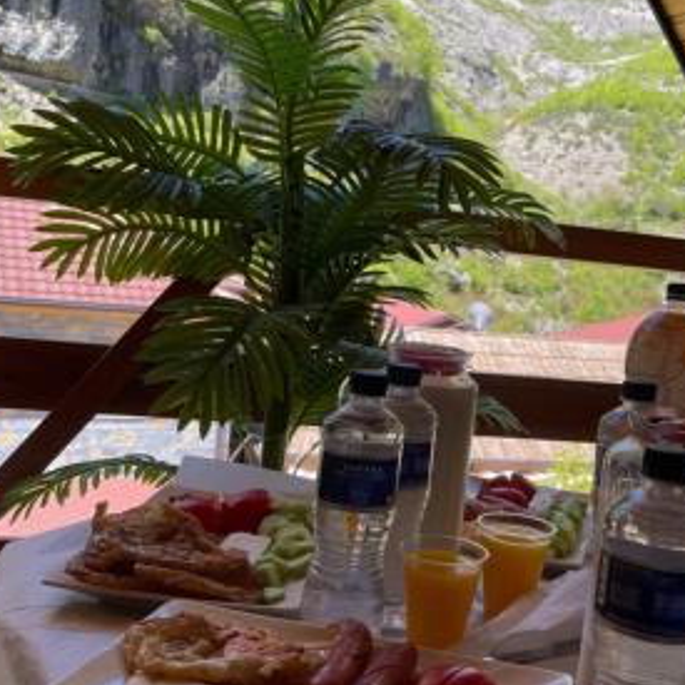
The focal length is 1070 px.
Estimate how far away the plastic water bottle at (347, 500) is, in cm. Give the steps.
Edge pixels: (369, 369), (342, 620)
Physical span ≈ 25.7 cm
Span in the image = √((369 - 342)² + (620 - 369)²) = 252 px
Distance from the camera = focal length × physical span / span in the image = 1070 × 25.7 / 252 = 109.1 cm
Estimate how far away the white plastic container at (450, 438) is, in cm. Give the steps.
Edge pixels: (423, 341), (458, 537)
Physical span ≈ 22.3 cm
Span in the image = √((458 - 423)² + (537 - 341)²) = 199 px
Distance from the camera = focal length × physical span / span in the image = 1070 × 22.3 / 199 = 119.9 cm
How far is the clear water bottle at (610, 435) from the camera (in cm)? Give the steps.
Edge pixels: (656, 389), (591, 510)
Physical span ≈ 14.8 cm
Span in the image = √((656 - 591)² + (510 - 389)²) = 137 px
Distance from the camera = focal length × physical span / span in the image = 1070 × 14.8 / 137 = 115.6 cm
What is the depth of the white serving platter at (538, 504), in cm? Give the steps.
Edge pixels: (465, 522), (587, 522)
Physical span ≈ 16.4 cm
Span in the image = 587 - 465 = 122 px
Distance from the camera = focal length × physical span / span in the image = 1070 × 16.4 / 122 = 143.8 cm
